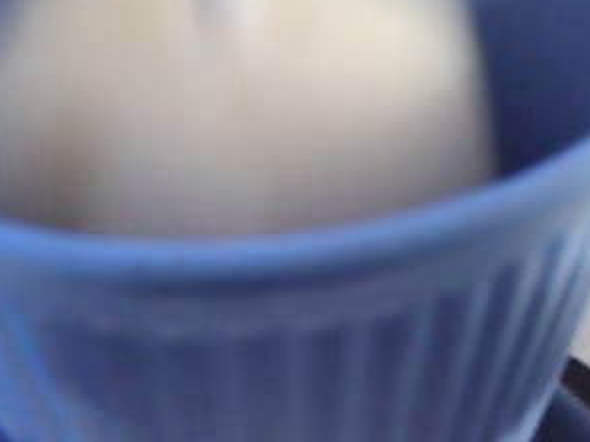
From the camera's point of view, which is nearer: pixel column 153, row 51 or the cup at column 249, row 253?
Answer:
the cup at column 249, row 253
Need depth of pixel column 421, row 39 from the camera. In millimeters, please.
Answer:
around 118 millimeters
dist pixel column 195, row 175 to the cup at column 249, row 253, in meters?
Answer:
around 0.055 meters
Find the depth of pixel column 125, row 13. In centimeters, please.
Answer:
around 11.5 centimeters
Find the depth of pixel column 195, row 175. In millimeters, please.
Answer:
around 109 millimeters
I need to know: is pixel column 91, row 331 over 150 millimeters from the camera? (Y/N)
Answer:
N
